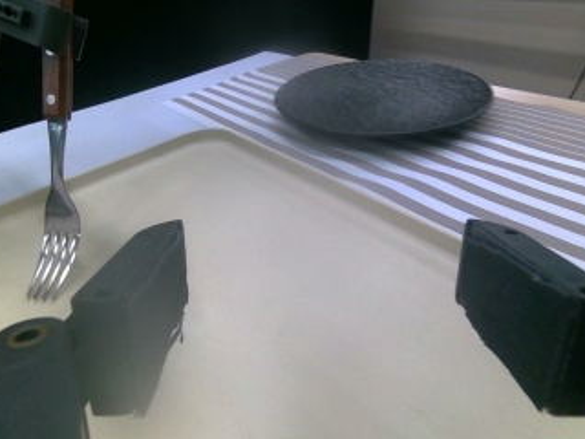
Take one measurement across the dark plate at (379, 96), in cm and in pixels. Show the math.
True size ≈ 20.2 cm
Opposite edges: (275, 97), (492, 97)
Size in pixels = 492 - 275 = 217 px
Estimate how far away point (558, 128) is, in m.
0.340
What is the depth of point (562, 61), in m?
1.214
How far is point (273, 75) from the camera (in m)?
0.523
